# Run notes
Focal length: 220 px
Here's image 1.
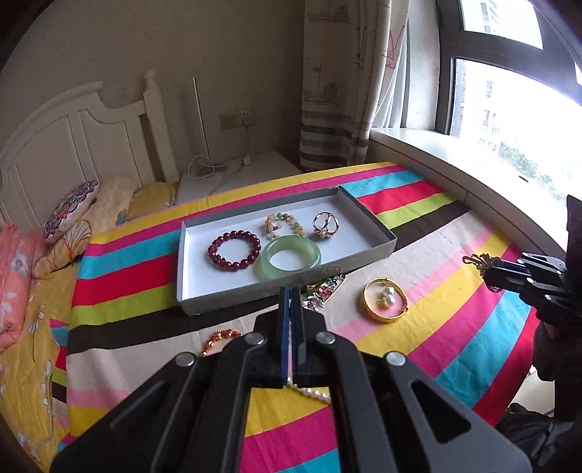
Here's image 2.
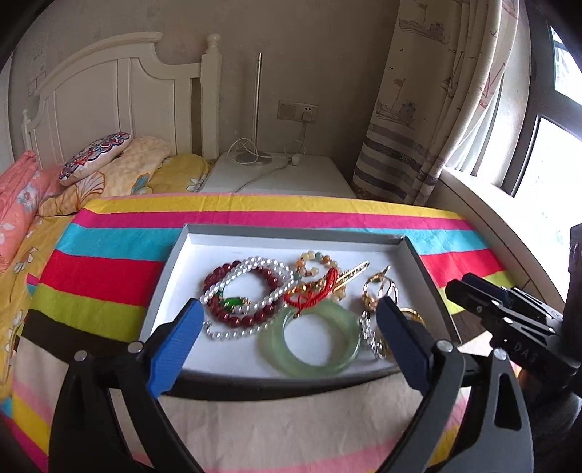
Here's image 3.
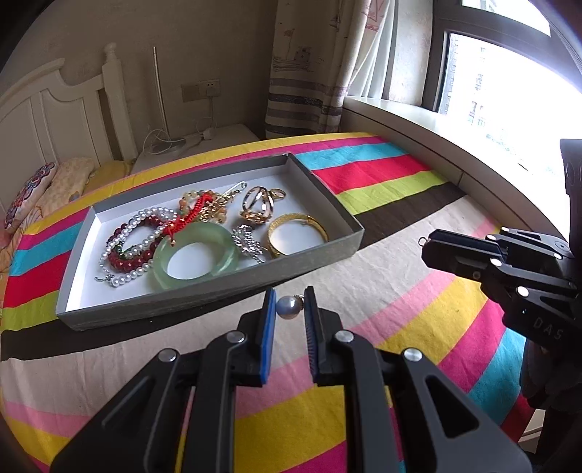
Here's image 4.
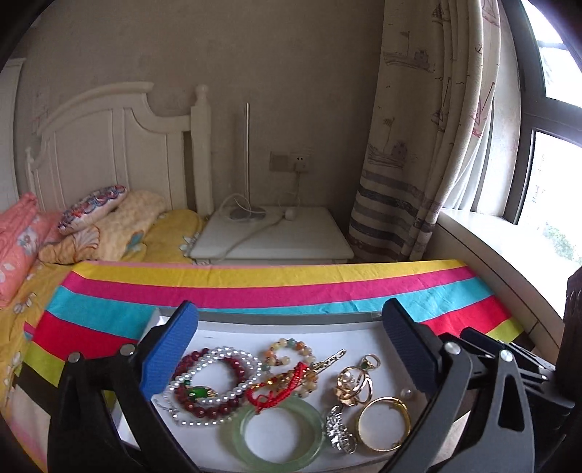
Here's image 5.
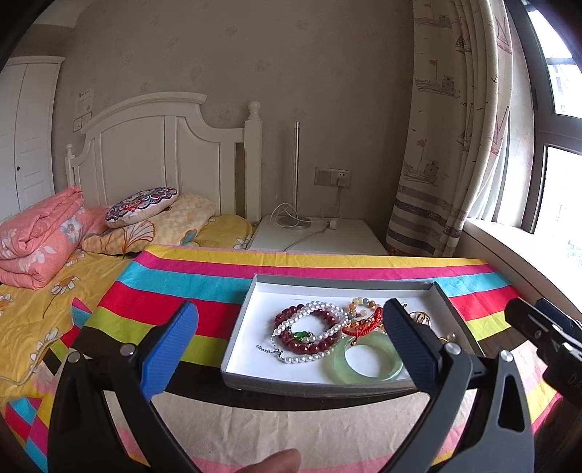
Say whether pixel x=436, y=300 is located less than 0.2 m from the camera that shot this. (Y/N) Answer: N
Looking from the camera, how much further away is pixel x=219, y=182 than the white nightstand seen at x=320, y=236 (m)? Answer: 0.146 m
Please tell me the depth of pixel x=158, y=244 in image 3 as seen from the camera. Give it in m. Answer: 0.180 m
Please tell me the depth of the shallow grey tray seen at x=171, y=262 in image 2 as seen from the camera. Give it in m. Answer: 0.210 m
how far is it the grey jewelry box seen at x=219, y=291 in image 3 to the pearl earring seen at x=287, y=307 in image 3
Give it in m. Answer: 0.065 m
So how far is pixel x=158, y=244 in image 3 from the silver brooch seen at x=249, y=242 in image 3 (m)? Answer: 0.086 m
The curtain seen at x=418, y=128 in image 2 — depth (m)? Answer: 0.602 m
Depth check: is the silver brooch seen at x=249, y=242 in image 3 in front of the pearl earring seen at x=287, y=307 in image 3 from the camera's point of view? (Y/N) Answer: N
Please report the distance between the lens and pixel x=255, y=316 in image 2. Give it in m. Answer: 0.193 m
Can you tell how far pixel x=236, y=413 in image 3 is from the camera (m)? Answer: 0.109 m
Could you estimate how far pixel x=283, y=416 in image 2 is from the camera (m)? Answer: 0.135 m
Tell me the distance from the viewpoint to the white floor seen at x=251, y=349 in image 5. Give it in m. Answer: 0.227 m
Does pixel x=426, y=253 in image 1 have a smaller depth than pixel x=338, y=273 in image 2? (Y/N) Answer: N
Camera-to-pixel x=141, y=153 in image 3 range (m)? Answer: 0.775 m
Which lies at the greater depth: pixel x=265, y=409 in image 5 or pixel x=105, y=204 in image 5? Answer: pixel x=105, y=204 in image 5
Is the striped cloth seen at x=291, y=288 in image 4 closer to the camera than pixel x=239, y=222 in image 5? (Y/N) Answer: Y
